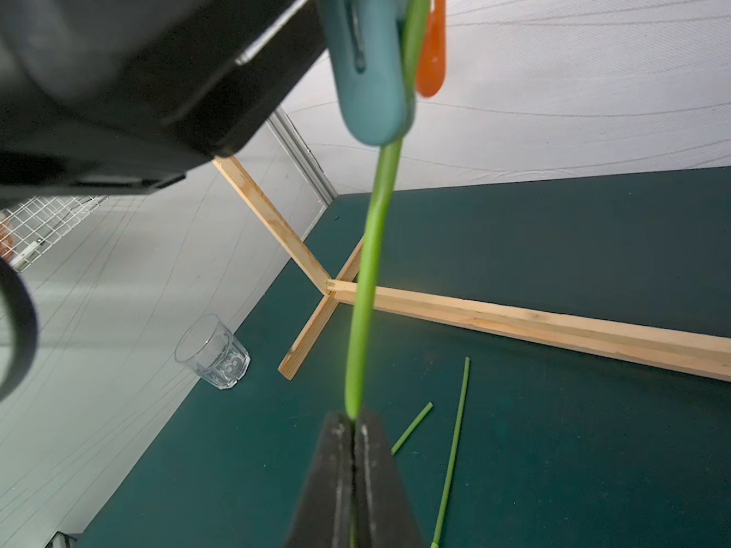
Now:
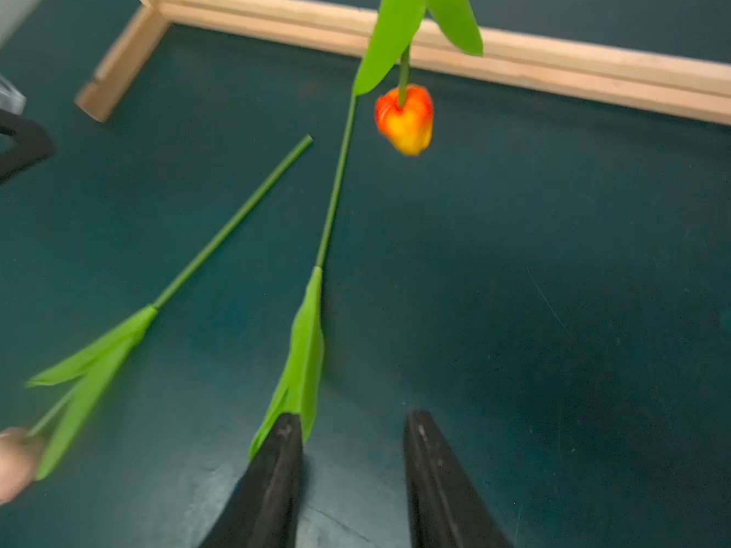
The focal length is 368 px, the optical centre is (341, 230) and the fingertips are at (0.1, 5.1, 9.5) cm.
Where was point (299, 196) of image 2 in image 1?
[423, 461]
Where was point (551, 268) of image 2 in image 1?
out of view
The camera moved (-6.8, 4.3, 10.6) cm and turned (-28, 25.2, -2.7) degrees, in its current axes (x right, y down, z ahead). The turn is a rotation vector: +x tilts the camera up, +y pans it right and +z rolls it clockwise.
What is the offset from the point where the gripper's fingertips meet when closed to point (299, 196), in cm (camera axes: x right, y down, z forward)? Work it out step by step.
Match in image 1: (423, 461)
Lens distortion: small, but non-square pixels can throw off triangulation
Estimated depth ≈ 31.8 cm
Right of the camera ≈ -3.6 cm
Down from the camera ≈ -2.7 cm
From the fingertips = (right, down, depth) - fingertips = (-3.6, -2.7, 31.8) - (0.1, 5.1, 9.5) = (-3.7, -7.8, 22.3) cm
If I closed now, would that point be between the fingertips? no
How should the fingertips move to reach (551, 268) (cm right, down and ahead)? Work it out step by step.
Match in image 1: out of view, so can't triangulate
Estimated depth ≈ 26.2 cm
Right of the camera = (x - centre x) · depth / focal length = (551 - 341) · 26.2 / 368 = 15.0 cm
Down from the camera = (y - centre y) · depth / focal length = (268 - 230) · 26.2 / 368 = 2.7 cm
From the fingertips = (right, down, depth) - fingertips = (15.0, 2.7, 26.2) - (0.1, 5.1, 9.5) = (14.9, -2.4, 16.7) cm
If I closed now, would that point be between the fingertips? no
